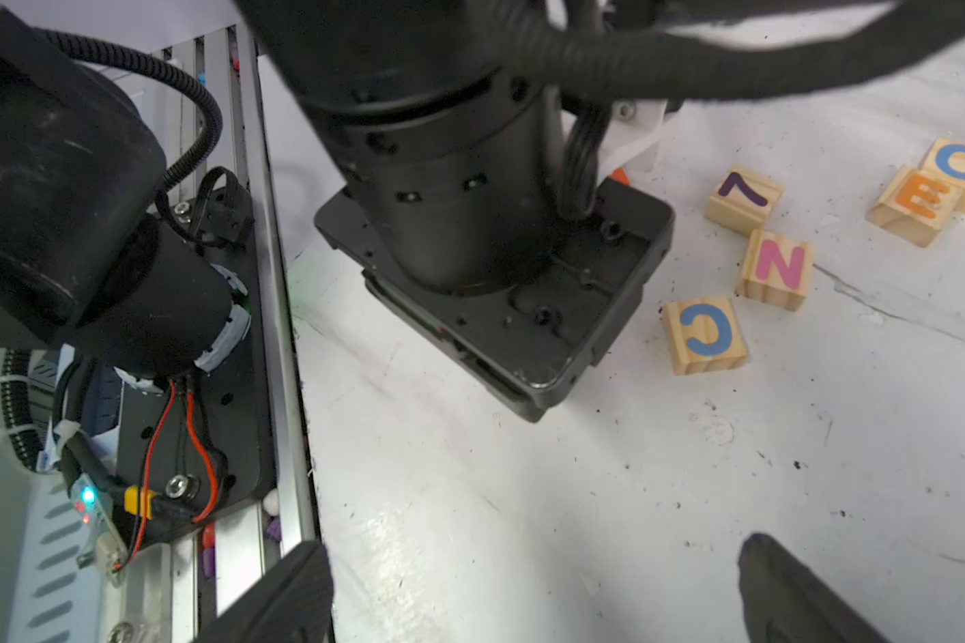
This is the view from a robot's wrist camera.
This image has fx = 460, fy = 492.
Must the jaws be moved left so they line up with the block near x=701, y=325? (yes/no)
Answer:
No
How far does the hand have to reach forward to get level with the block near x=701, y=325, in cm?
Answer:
12.1 cm
